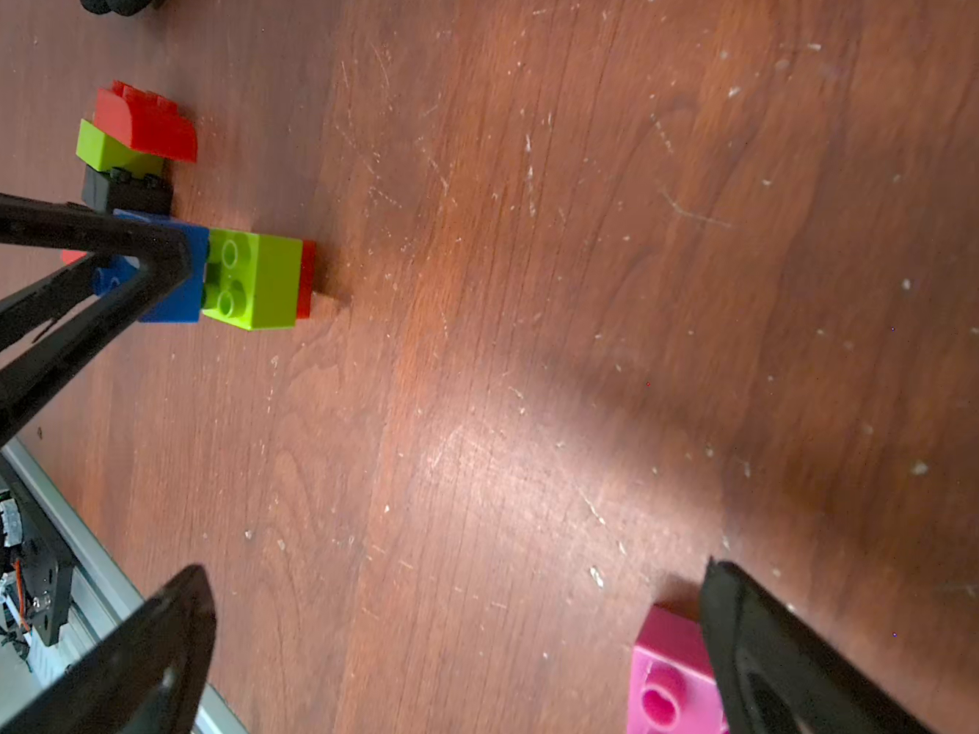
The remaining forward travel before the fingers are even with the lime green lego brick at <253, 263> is 9.9 centimetres.
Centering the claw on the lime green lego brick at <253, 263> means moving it 7.4 centimetres left and 2.5 centimetres up.
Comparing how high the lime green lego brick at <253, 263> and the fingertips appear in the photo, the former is higher.
